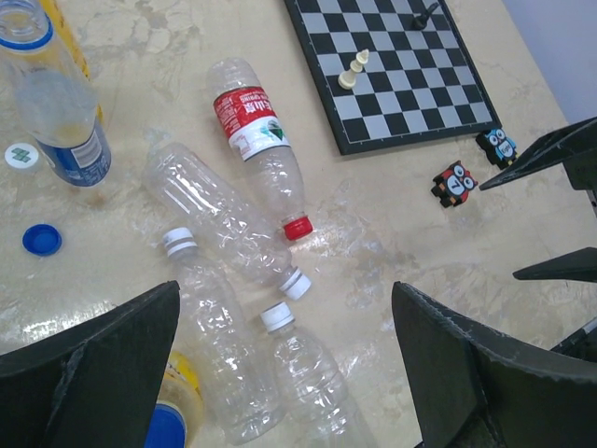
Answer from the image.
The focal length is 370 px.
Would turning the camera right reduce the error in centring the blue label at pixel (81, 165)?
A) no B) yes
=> A
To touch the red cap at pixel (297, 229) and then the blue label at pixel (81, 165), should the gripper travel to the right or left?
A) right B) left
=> B
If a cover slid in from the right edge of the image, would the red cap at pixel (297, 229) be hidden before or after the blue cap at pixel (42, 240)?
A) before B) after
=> A
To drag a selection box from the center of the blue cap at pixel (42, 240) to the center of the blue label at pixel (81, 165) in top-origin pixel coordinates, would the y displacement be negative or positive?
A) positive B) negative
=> B
